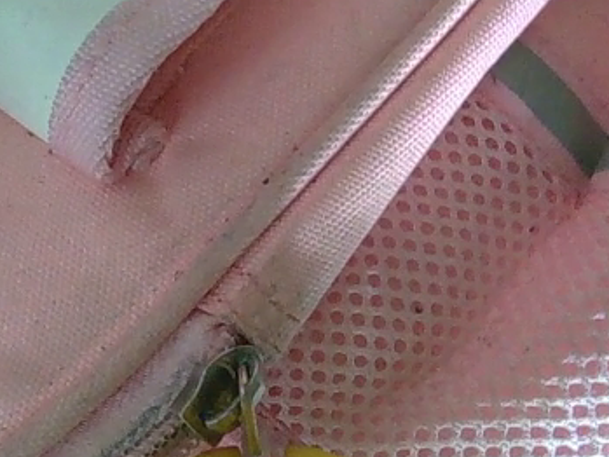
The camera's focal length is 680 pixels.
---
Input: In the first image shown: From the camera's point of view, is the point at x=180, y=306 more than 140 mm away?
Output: Nope.
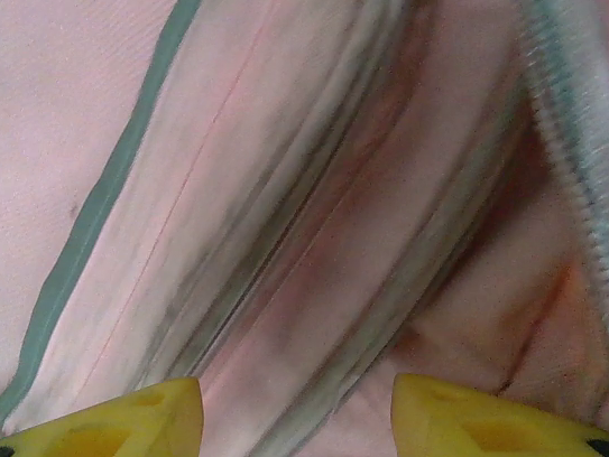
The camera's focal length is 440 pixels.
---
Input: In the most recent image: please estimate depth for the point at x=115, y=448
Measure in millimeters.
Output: 72 mm.
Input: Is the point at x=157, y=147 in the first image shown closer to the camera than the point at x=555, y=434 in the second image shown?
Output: Nope.
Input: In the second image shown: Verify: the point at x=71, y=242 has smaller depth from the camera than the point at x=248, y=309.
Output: Nope.
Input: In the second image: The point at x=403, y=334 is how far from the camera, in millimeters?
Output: 101 mm.
